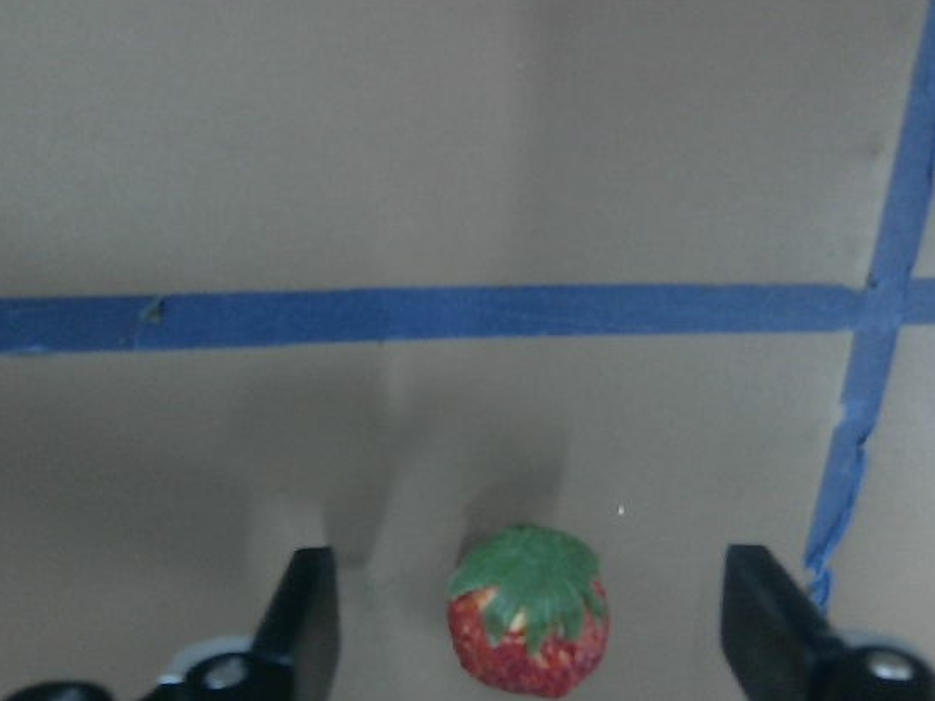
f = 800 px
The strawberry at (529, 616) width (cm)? About 3.0 centimeters across.
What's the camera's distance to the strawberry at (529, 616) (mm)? Depth: 143 millimeters.
